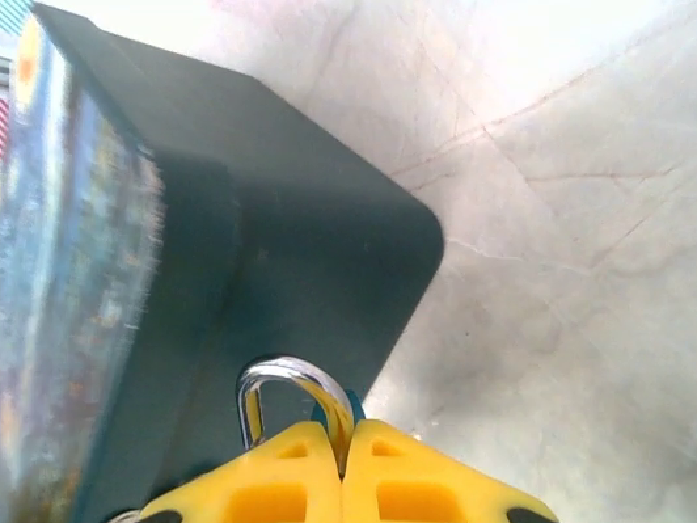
Query: please estimate depth for the table at (602, 205)
Report lengths in mm. Format: JSON
Result: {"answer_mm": 102}
Query: What is the distance between the camera and the padlock at (294, 366)? Report lengths in mm. Format: JSON
Result: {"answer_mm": 96}
Query: Please determine whether the surface at (307, 43) is closer to the camera than the box at (300, 205). Format: JSON
Result: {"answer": false}
Query: How far does the camera sit from the surface at (440, 136)? Report lengths in mm. Format: JSON
Result: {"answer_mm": 131}
Query: Can you measure the table at (602, 205) to the padlock at (294, 366)? Report lengths in mm. Format: JSON
Result: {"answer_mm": 68}
Query: Of the surface at (324, 117) and the surface at (300, 445), is the latter farther from the camera? Format: JSON
Result: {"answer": false}
Query: Depth reading at the surface at (75, 186)? Report lengths in mm. Format: JSON
Result: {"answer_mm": 103}
Query: From where this photo was taken, how far away is the surface at (67, 42)? Report lengths in mm. Format: JSON
Result: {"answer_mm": 116}
